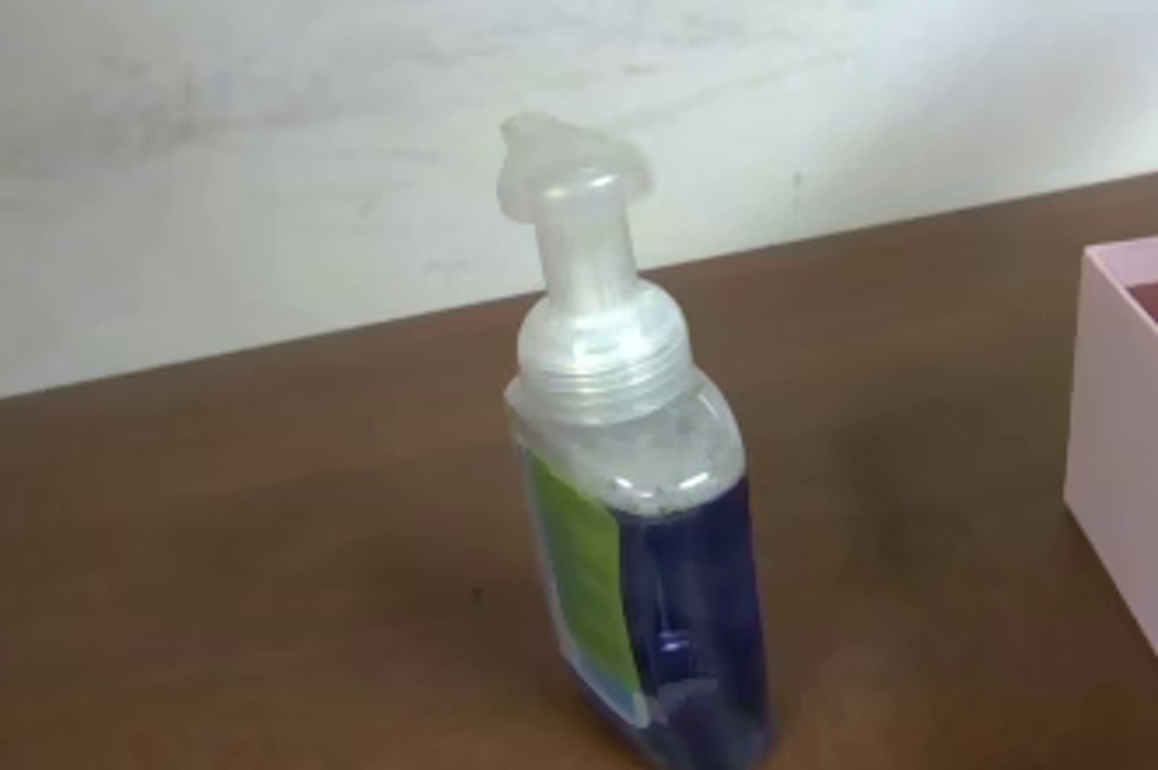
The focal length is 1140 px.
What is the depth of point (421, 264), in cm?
61.6
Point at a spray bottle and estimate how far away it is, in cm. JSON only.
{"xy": [627, 439], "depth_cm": 26.1}
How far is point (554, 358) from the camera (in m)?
0.26
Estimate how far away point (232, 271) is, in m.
0.61
